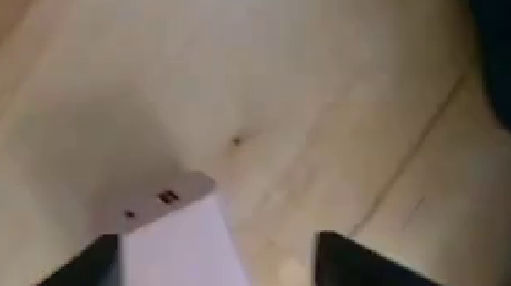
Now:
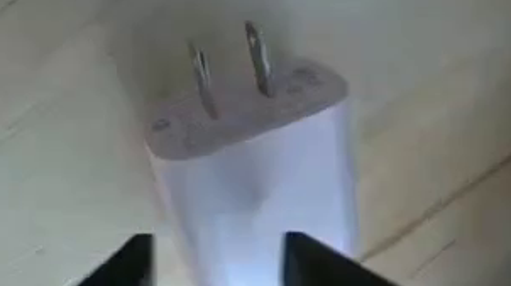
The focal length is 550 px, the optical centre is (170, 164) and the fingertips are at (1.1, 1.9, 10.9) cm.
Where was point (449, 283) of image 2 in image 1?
[436, 234]
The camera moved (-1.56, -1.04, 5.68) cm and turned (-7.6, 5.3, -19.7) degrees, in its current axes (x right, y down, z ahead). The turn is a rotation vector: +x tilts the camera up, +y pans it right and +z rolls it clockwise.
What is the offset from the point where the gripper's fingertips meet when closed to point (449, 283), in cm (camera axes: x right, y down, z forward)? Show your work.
Match in image 1: (436, 234)
Lens distortion: small
Without the rotation = (436, 234) rotated by (7.6, -5.3, 19.7) degrees = (348, 233)
Shift in x = 348 − 449 = -101 px
Pixels from centre = 348 − 170 = 178 px
Depth = (focal length × move right − pixels from centre × move ahead) ÷ shift = (550 × (-1.56) − 178 × 5.68) ÷ (-101) = (-858 − 1011.04) ÷ (-101) = -1869.04 ÷ (-101) = 18.5 cm
Right of the camera = (x − centre x) × depth ÷ focal length = (449 − 170) × 18.5 ÷ 550 = 9.4 cm
Down from the camera = (y − centre y) × depth ÷ focal length = (283 − 164) × 18.5 ÷ 550 = 4.0 cm
Offset = (right, down, depth) − fingertips = (9.4, 4.0, 18.5) − (1.1, 1.9, 10.9) = (8.3, 2.1, 7.6) cm
If I closed now, would that point be between the fingertips? no
